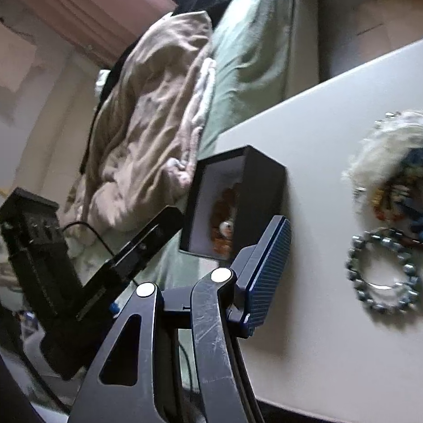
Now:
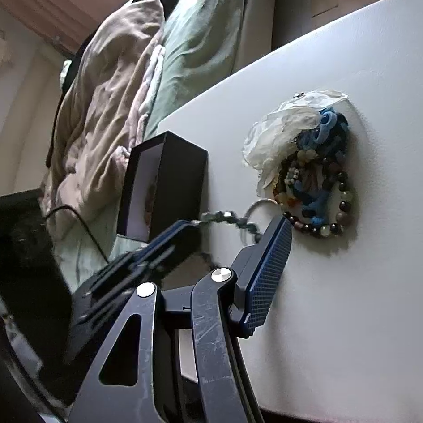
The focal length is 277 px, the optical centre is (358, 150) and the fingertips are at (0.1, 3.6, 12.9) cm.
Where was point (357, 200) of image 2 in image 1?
out of view
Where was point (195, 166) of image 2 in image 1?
[274, 181]
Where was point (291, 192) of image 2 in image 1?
[398, 209]
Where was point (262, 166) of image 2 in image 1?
[369, 183]
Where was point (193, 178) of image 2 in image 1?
[272, 194]
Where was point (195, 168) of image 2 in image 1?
[274, 183]
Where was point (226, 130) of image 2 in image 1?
[306, 145]
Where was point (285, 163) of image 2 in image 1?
[390, 180]
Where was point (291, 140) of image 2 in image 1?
[400, 158]
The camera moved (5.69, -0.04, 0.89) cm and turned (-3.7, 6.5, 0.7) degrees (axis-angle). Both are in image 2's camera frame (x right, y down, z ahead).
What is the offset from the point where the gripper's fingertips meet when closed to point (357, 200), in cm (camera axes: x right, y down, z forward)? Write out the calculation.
Match in image 1: out of view, so can't triangulate
Depth ~ 18.9 cm
Right of the camera = (x - centre x) * depth / focal length = (357 - 358) * 18.9 / 277 = -0.1 cm
Down from the camera = (y - centre y) * depth / focal length = (200 - 150) * 18.9 / 277 = 3.4 cm
From the fingertips = (right, down, depth) - fingertips = (-0.1, 3.4, 18.9) - (0.1, 3.6, 12.9) = (-0.2, -0.2, 6.0) cm
Between the fingers? no
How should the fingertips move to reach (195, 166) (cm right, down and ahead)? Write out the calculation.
Match in image 1: (274, 181)
Lens distortion: too large to triangulate
Depth ~ 25.9 cm
Right of the camera ~ -17.4 cm
Down from the camera ~ 1.8 cm
From the fingertips = (right, down, depth) - fingertips = (-17.4, 1.8, 25.9) - (0.1, 3.6, 12.9) = (-17.5, -1.8, 13.0) cm
Between the fingers? no
